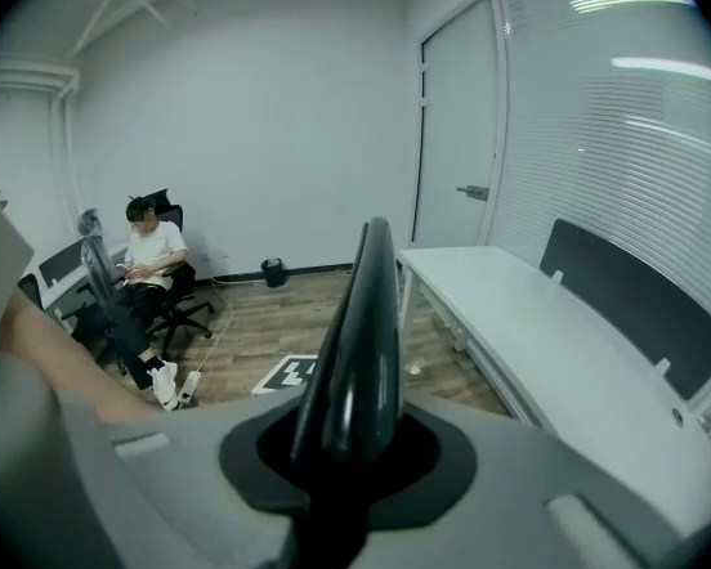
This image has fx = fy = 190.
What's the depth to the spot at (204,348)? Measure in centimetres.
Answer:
roughly 122.4 centimetres
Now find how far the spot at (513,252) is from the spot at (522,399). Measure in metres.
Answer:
roughly 0.828 metres
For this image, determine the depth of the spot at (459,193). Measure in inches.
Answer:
roughly 46.4 inches
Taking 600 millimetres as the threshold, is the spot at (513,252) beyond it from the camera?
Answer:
yes
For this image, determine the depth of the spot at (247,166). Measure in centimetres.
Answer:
roughly 149.2 centimetres
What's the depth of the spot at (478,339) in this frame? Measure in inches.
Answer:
roughly 16.5 inches
